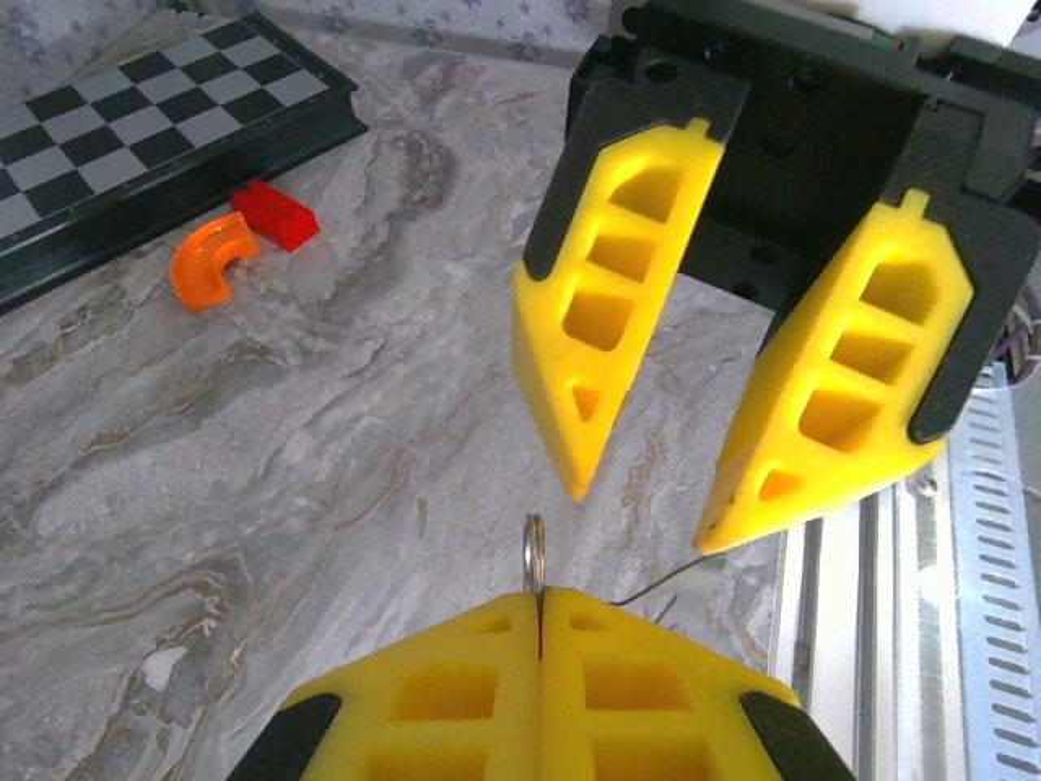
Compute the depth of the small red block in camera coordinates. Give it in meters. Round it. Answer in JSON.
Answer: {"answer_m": 0.47}
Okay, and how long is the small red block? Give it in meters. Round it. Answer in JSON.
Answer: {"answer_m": 0.07}
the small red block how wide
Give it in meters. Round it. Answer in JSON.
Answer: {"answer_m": 0.04}
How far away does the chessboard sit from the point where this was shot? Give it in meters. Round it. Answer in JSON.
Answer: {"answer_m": 0.48}
